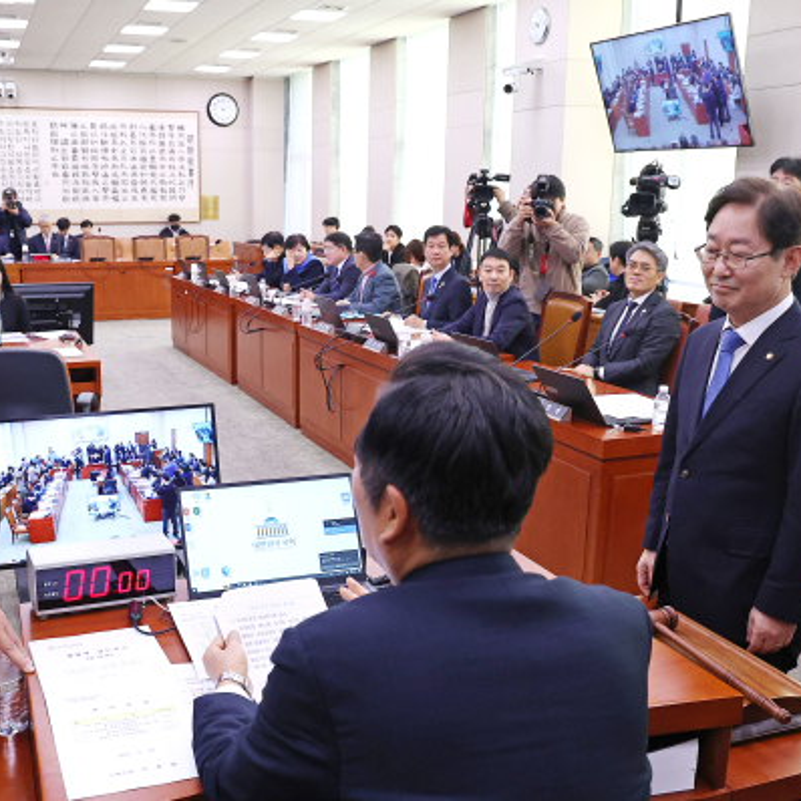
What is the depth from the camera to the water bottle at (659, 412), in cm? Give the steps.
Edge pixels: (663, 383), (655, 434)
Actual size across the view: about 18.4 cm
Size in the image = sqrt((663 - 655)^2 + (434 - 383)^2) = 52 px
Focal length: about 860 px
Distance = focal length * actual size / size in the image = 860 * 18.4 / 52 = 304.3 cm
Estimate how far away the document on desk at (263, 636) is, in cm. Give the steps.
Edge pixels: (220, 598), (264, 687)
Actual size across the view: about 17.3 cm
Size in the image = sqrt((264 - 220)^2 + (687 - 598)^2) = 99 px
Distance = focal length * actual size / size in the image = 860 * 17.3 / 99 = 150.3 cm
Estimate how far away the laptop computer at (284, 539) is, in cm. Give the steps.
Edge pixels: (182, 547), (363, 547)
Actual size across the view: about 35.8 cm
Size in the image = 363 - 182 = 181 px
Distance = focal length * actual size / size in the image = 860 * 35.8 / 181 = 170.1 cm
